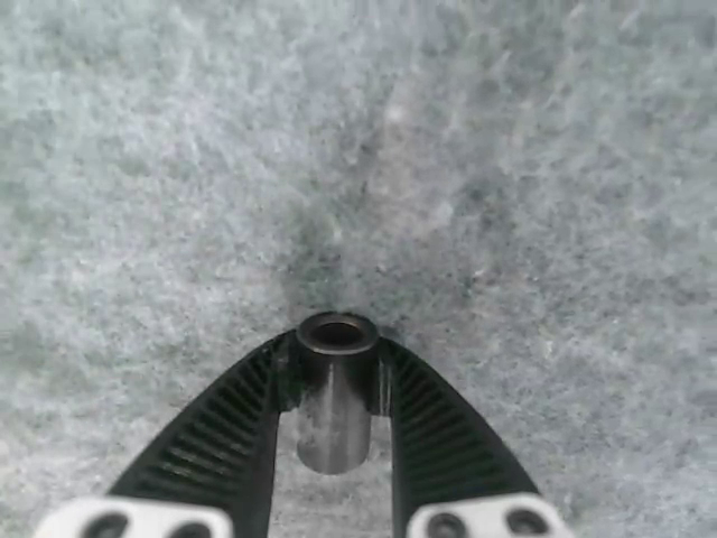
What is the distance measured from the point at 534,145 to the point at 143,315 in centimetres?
9.9

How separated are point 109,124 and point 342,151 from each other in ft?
0.163

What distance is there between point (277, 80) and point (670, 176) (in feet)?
0.275

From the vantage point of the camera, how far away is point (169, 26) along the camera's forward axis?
100 mm

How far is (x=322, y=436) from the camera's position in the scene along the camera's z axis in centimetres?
11.6

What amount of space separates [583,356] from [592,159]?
4.8cm

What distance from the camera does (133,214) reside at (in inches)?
4.56

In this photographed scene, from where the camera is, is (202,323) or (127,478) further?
(202,323)

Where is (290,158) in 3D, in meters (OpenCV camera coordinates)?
(-0.013, -0.023, 0.109)

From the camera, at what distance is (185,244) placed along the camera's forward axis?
118 millimetres

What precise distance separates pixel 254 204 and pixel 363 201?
2.4cm

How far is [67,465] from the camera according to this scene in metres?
0.146

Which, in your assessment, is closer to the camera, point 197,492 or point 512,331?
point 197,492

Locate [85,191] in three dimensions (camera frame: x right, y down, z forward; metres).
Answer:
(-0.060, -0.016, 0.114)

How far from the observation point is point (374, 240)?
115mm

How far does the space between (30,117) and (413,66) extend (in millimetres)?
81

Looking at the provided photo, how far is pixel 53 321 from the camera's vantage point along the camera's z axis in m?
0.128

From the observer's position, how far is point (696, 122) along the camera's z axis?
0.335ft

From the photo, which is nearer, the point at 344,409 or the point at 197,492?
the point at 197,492

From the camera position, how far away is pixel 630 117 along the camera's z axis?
4.02 inches

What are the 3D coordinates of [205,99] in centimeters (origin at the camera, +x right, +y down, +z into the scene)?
(-3.0, -3.4, 10.5)
